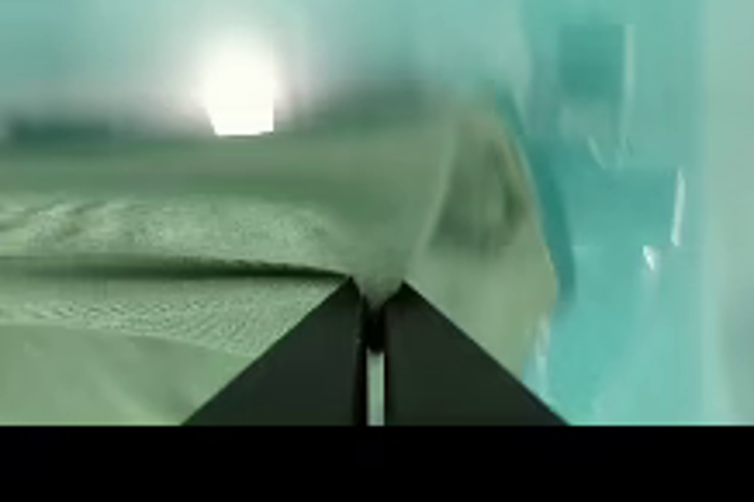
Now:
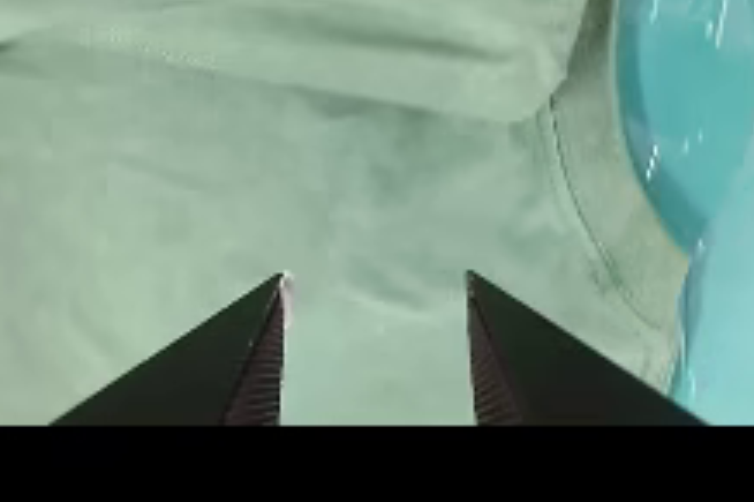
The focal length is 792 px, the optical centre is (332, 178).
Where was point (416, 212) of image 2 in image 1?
out of view
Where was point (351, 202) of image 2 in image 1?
out of view
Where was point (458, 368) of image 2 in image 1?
out of view
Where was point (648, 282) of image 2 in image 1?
out of view
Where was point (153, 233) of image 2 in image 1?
out of view
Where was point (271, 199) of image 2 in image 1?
out of view
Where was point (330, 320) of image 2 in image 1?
out of view
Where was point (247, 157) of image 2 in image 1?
out of view
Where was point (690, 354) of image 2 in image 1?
out of view
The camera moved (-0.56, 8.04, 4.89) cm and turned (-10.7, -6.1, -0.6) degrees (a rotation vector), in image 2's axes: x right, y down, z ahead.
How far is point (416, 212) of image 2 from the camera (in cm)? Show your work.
In image 1: out of view, so can't triangulate
Depth by eye ≈ 25.6 cm
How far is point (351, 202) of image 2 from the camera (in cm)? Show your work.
In image 1: out of view, so can't triangulate
Depth by eye ≈ 26.4 cm
